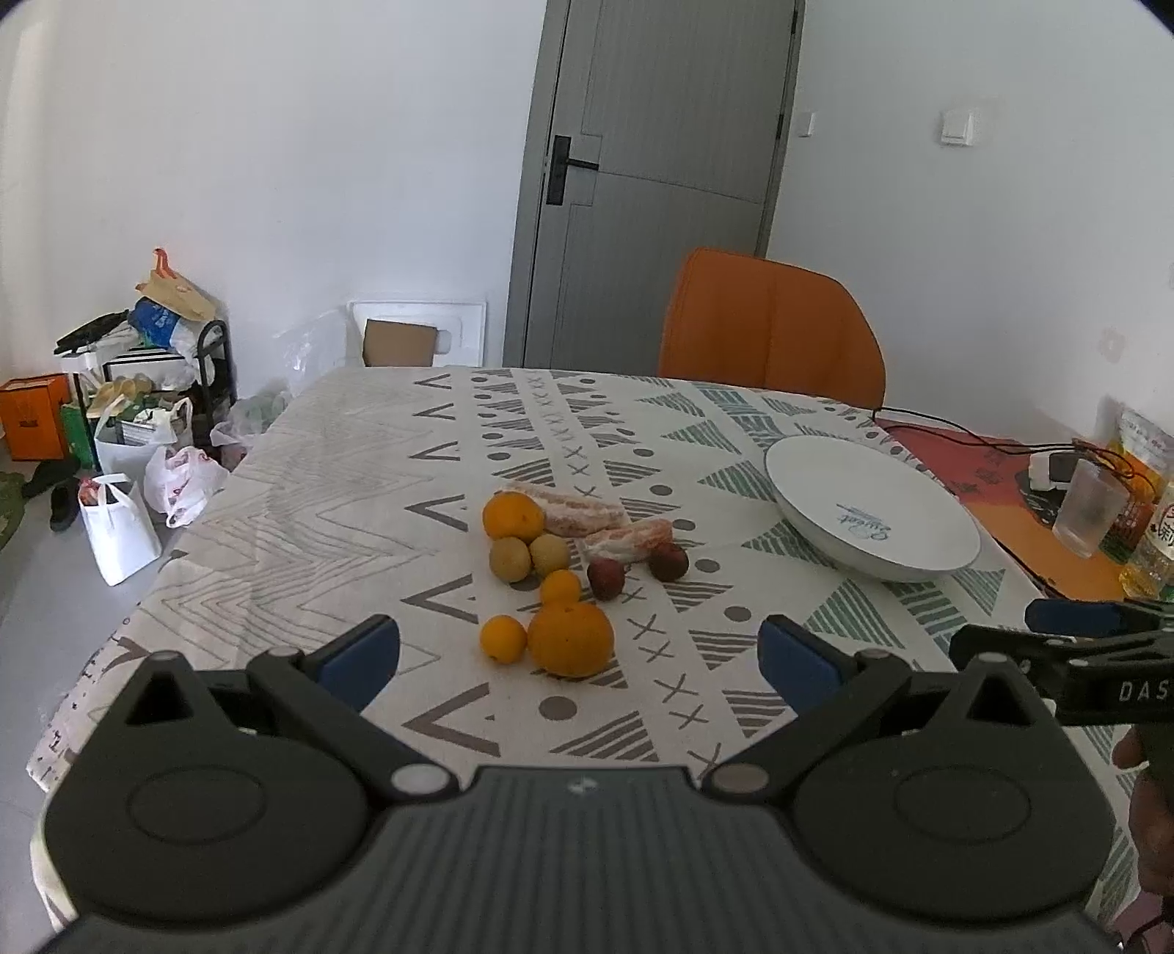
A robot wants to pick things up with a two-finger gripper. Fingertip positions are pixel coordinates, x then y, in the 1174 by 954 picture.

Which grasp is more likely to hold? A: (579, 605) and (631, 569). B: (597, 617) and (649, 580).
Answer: A

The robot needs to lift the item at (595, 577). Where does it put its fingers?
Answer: [[578, 589], [630, 581]]

